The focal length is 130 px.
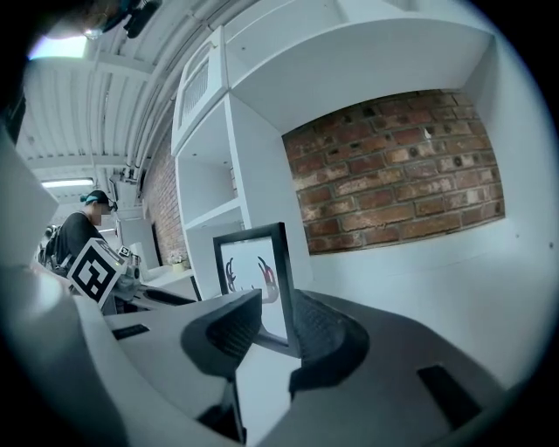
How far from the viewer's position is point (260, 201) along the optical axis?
236 millimetres

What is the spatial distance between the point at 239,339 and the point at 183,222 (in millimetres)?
382

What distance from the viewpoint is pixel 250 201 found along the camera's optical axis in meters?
0.212

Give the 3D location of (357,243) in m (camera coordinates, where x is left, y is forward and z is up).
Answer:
(-0.272, 0.396, -0.057)

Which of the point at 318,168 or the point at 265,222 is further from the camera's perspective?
the point at 318,168

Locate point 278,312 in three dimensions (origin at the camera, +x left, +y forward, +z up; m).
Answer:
(-0.003, 0.168, -0.122)

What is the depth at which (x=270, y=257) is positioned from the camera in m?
0.173

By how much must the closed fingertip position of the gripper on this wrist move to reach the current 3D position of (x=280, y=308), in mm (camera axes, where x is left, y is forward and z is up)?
(-14, 59, -62)

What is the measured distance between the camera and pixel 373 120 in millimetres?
309

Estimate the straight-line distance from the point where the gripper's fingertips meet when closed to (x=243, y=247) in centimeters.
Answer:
10.5

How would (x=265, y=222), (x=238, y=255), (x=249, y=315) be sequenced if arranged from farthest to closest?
(x=265, y=222)
(x=238, y=255)
(x=249, y=315)

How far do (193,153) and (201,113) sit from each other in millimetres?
148

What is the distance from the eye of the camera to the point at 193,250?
0.356 m

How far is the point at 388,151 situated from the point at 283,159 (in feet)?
1.113

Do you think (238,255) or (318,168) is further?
(318,168)

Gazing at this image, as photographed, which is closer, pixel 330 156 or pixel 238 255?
pixel 238 255

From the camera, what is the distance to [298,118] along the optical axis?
33.5cm

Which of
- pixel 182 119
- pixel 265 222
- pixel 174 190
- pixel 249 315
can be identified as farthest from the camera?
pixel 174 190

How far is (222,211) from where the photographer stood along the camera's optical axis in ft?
0.772

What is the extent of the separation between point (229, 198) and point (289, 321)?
476 millimetres

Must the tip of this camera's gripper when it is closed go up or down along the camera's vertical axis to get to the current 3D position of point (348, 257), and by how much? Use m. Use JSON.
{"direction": "down", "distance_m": 0.035}

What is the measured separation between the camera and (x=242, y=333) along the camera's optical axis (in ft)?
0.244

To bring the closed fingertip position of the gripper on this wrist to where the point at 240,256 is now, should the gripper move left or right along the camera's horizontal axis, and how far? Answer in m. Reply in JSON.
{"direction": "left", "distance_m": 0.049}

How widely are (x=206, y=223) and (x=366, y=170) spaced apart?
0.507 metres

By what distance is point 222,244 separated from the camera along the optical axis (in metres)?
0.229

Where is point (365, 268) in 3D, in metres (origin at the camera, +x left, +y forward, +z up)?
(-0.249, 0.315, -0.118)

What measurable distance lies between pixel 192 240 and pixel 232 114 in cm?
34.6
